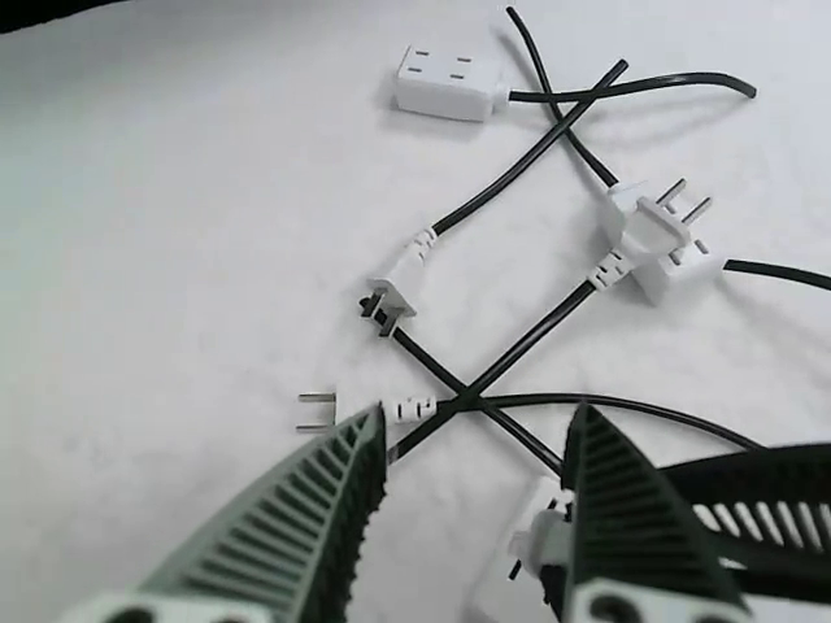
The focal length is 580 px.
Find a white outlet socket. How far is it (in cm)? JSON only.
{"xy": [448, 81], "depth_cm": 29.2}
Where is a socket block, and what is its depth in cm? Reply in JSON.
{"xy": [687, 271], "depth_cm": 23.1}
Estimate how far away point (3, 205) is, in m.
0.304
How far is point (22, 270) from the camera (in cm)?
28.2
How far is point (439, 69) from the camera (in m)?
0.296
